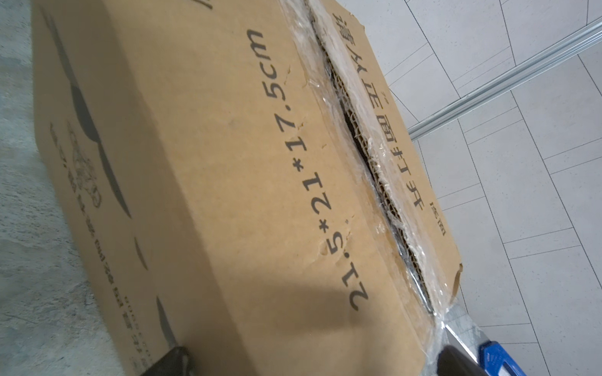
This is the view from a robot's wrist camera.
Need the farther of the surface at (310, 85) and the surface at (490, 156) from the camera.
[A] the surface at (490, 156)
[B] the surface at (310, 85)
A
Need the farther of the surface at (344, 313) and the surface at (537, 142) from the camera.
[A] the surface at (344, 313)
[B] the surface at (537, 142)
B
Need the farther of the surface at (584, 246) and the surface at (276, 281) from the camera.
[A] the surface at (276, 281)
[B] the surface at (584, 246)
B
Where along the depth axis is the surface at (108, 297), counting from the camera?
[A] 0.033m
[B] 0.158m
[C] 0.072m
B
